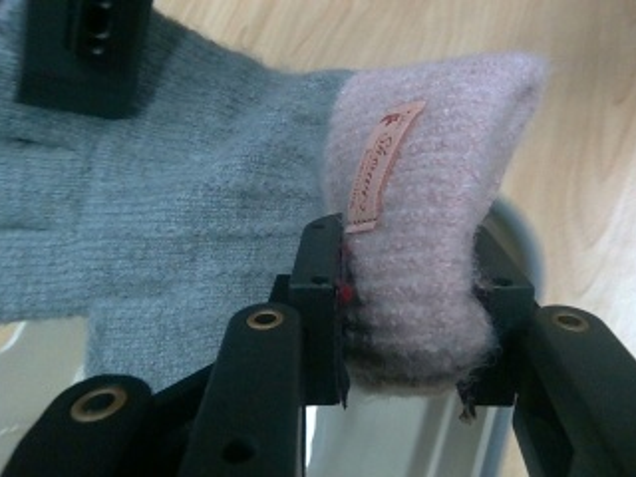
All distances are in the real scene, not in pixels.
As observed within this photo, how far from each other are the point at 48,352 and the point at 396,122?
271 mm

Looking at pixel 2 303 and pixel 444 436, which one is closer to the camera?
pixel 2 303

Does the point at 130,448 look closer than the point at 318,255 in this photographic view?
Yes

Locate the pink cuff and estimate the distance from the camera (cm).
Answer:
(428, 187), 8.5 cm

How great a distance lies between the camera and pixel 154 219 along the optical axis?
121mm

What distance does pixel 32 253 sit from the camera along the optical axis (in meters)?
0.121

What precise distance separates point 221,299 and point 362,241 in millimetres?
40

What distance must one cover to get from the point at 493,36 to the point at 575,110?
0.078 m

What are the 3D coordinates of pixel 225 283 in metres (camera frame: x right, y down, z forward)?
(-0.023, 0.011, 0.111)

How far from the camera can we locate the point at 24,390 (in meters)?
0.266

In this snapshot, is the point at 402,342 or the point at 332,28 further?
the point at 332,28

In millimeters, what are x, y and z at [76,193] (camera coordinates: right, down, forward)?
(-71, -13, 133)

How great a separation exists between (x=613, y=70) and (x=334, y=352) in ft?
0.876

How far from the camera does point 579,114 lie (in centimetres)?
24.0

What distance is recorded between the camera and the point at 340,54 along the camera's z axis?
1.049 ft

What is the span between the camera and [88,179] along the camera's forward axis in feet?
0.449

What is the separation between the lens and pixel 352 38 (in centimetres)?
32.1

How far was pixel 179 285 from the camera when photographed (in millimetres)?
112
